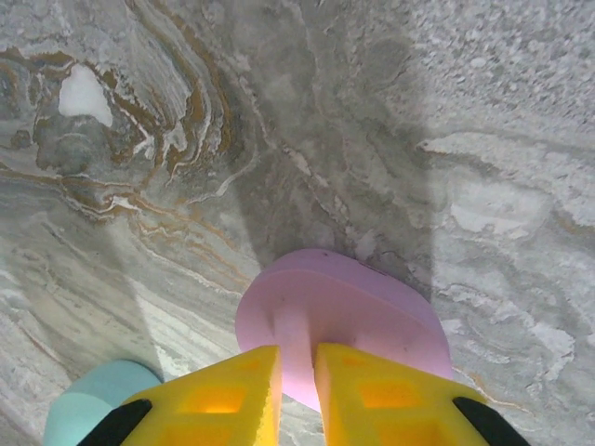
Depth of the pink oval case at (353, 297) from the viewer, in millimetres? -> around 90 mm
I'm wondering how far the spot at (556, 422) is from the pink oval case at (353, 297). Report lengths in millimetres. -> around 81 mm
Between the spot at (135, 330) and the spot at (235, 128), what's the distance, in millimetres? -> around 90 mm
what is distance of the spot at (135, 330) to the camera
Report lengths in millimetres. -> around 143 mm
